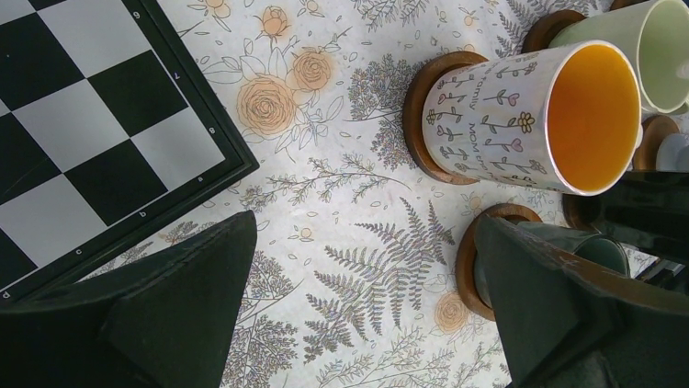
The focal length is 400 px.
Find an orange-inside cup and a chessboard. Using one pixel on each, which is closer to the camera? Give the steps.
Orange-inside cup: pixel (593, 108), depth ~ 25.6 cm
Chessboard: pixel (112, 142), depth ~ 20.9 cm
Compare the depths: 20.9 < 25.6
Closer: chessboard
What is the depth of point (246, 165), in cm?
24.2
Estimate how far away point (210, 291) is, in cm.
10.8
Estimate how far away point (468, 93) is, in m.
0.258
